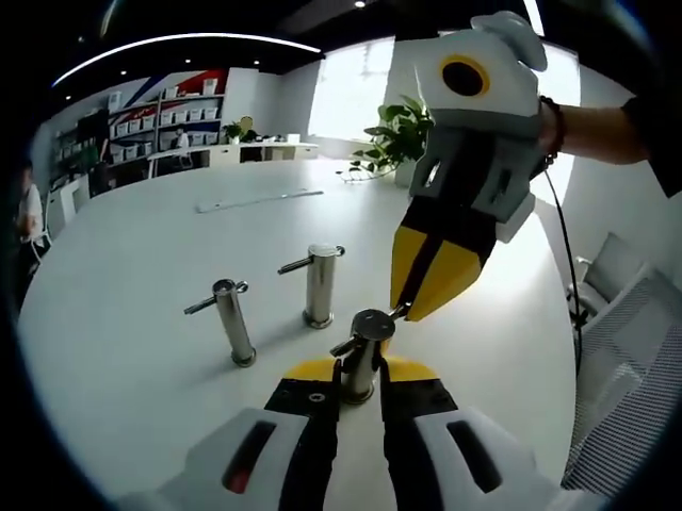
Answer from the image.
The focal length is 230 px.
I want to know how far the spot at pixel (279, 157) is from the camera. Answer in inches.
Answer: 123.0 in
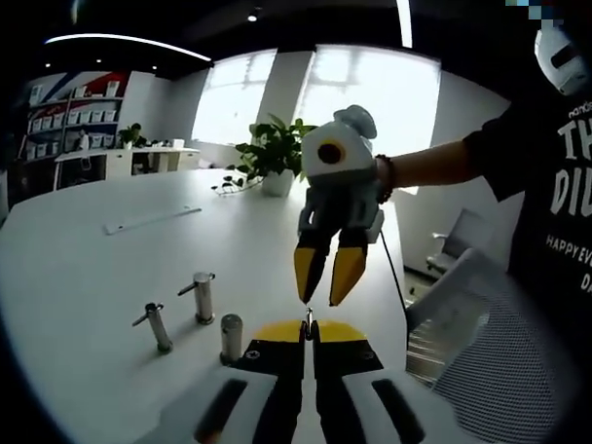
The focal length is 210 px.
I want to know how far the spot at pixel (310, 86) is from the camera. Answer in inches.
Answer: 95.4 in
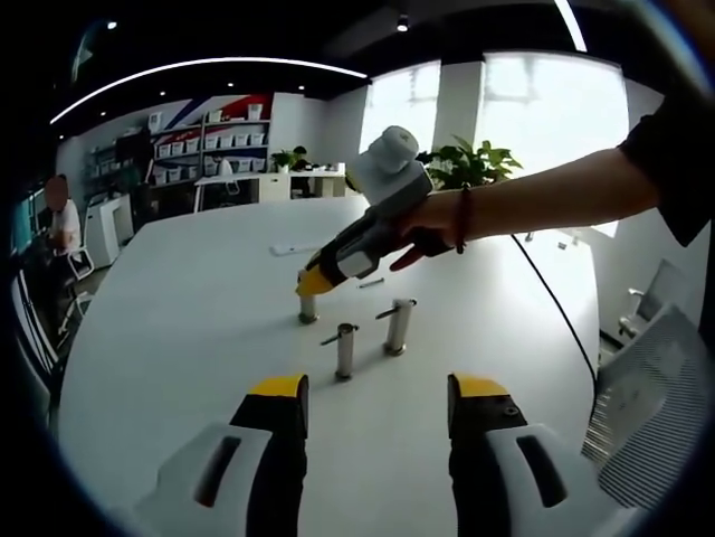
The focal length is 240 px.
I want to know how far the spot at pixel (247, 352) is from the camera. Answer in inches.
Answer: 8.8 in
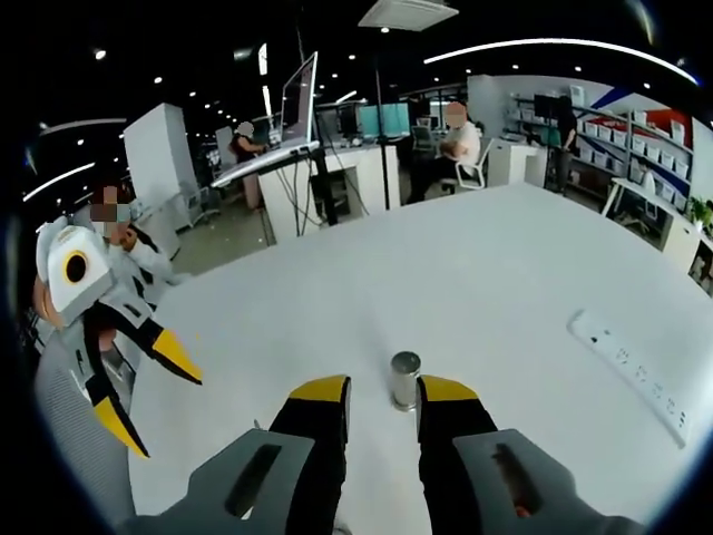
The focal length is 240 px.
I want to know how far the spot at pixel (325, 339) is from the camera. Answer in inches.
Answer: 9.7 in
